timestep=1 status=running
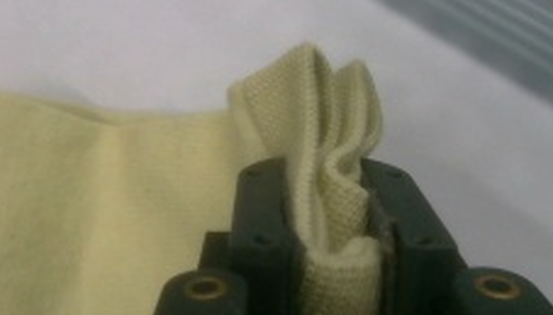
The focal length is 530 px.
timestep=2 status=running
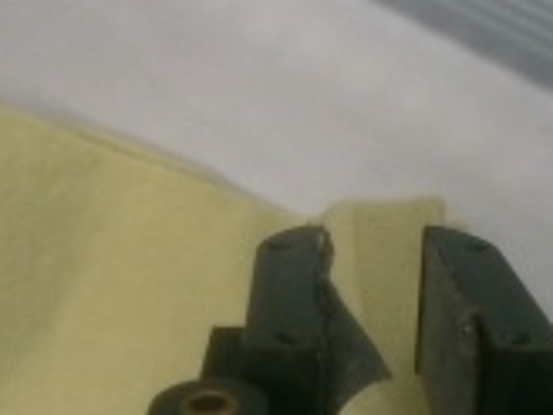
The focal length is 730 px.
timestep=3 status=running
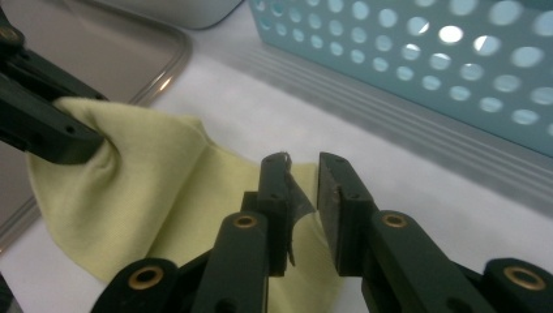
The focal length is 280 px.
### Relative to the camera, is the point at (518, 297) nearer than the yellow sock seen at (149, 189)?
Yes

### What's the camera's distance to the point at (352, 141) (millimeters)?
170 mm

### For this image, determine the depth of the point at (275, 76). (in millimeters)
208 mm

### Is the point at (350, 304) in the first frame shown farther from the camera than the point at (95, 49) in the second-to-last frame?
No

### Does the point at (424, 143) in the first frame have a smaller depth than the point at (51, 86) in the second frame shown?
Yes

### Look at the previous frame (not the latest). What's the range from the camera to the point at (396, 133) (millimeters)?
177 mm

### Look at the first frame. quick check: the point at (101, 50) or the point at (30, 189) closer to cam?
The point at (30, 189)

